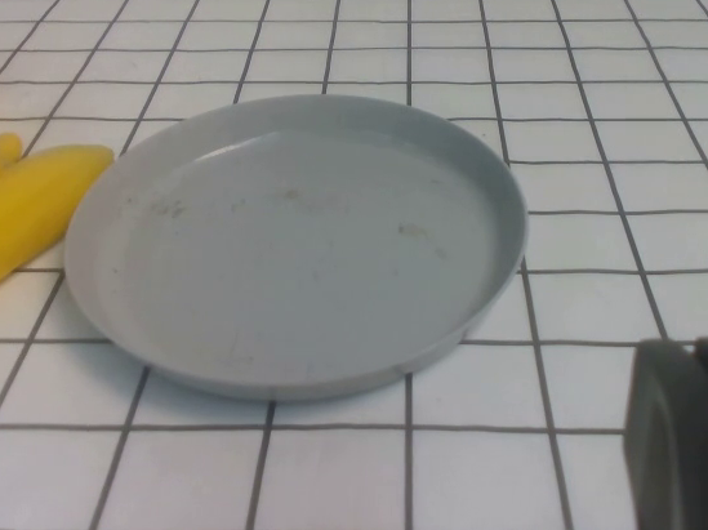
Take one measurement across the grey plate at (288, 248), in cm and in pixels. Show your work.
True size ≈ 19.2 cm
Edges: (66, 247), (522, 247)
Size in the image = 522 − 66 = 456 px
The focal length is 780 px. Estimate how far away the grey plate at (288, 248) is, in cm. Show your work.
Depth = focal length × true size / size in the image = 780 × 19.2 / 456 = 32.8 cm
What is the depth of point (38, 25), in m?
0.54
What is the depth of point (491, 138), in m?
0.43
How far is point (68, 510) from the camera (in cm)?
25.7
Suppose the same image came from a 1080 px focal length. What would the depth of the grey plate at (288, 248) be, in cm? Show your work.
Depth = focal length × true size / size in the image = 1080 × 19.2 / 456 = 45.5 cm
